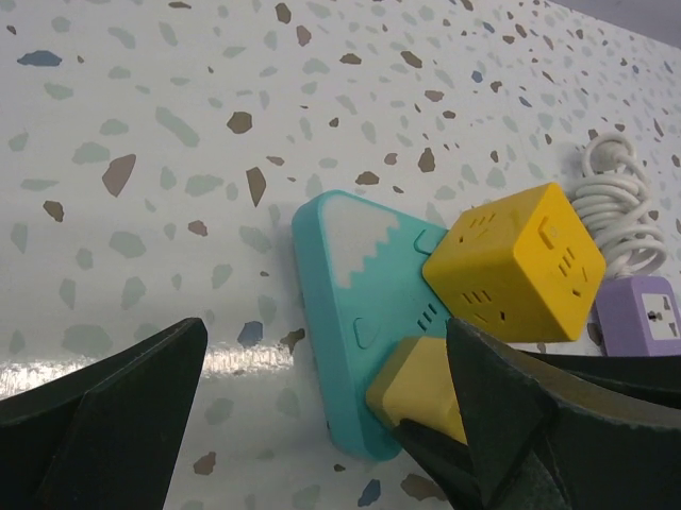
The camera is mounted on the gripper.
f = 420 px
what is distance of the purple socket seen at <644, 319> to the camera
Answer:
About 29.2 cm
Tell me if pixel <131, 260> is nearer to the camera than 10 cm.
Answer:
No
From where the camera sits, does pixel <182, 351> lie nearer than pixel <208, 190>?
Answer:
Yes
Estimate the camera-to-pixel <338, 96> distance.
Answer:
About 30.3 cm
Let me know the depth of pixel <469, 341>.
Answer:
About 12.2 cm
